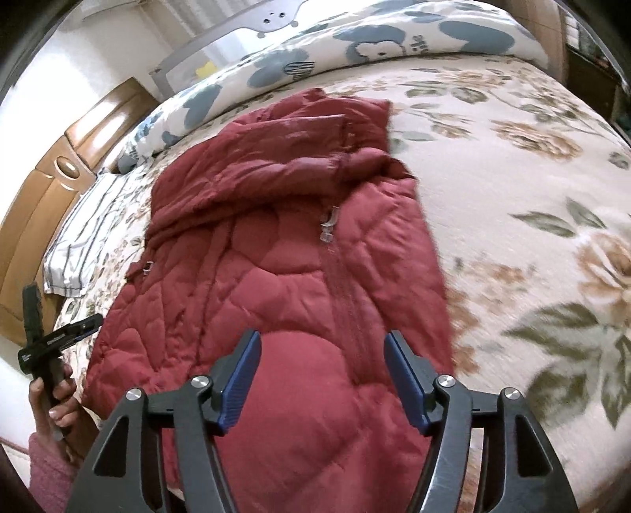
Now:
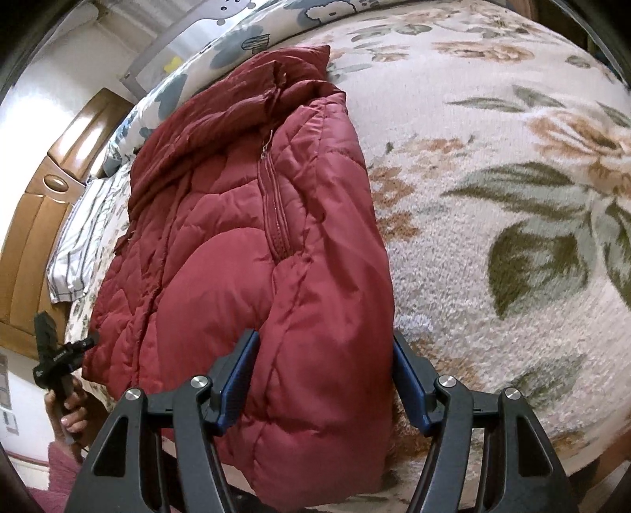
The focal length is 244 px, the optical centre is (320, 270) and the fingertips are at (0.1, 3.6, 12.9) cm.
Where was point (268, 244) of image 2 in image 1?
[346, 366]
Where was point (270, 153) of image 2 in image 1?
[338, 241]
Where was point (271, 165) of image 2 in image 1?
[341, 259]
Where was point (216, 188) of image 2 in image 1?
[272, 266]
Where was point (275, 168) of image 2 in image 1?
[345, 266]
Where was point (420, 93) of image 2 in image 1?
[485, 194]
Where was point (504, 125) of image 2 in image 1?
[558, 256]
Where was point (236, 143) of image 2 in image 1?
[289, 205]
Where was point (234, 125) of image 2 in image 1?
[294, 188]
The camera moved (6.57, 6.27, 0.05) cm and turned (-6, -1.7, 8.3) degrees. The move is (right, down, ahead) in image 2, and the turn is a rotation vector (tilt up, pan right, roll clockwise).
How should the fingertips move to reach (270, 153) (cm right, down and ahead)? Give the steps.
Same point in image 1: (338, 241)
Lens distortion: too large to triangulate
Depth: about 21.3 cm
Right of the camera: about -4.8 cm
Down from the camera: about -11.4 cm
Offset = (right, down, depth) - fingertips = (-4.8, -11.4, 21.3) - (0.1, 3.6, 12.9) = (-4.9, -15.0, 8.4) cm
Between the fingers? no
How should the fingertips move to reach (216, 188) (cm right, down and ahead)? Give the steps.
Same point in image 1: (272, 266)
Lens distortion: too large to triangulate
Depth: about 22.5 cm
Right of the camera: about -10.7 cm
Down from the camera: about -8.5 cm
Offset = (right, down, depth) - fingertips = (-10.7, -8.5, 22.5) - (0.1, 3.6, 12.9) = (-10.8, -12.1, 9.6) cm
Between the fingers? no
